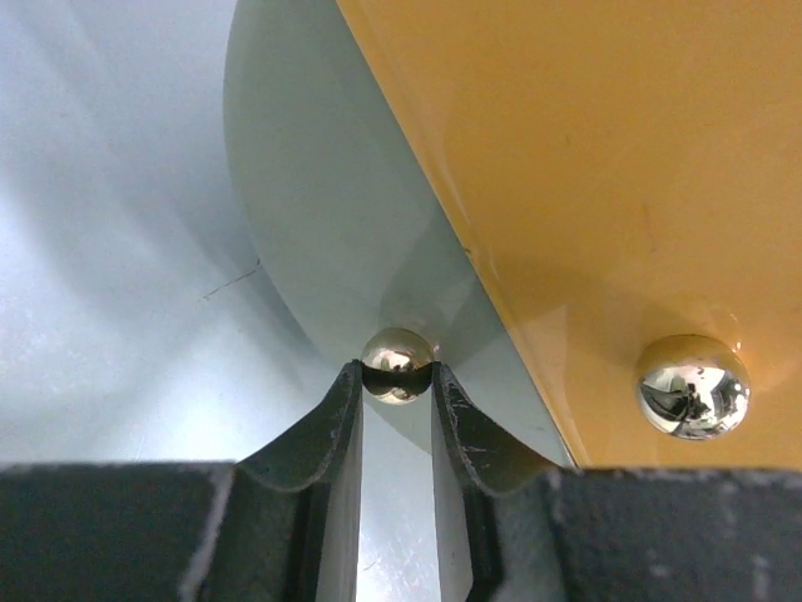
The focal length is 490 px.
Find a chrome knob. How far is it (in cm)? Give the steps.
Position in the image: (692, 379)
Edges: (693, 336), (693, 439)
Apparent size = 439 - 336 = 103 px
Actual size ≈ 2.2 cm
Depth = focal length * actual size / apparent size = 490 * 2.2 / 103 = 10.5 cm
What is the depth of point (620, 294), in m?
0.109
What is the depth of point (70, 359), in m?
0.125
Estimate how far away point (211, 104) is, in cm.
16.5
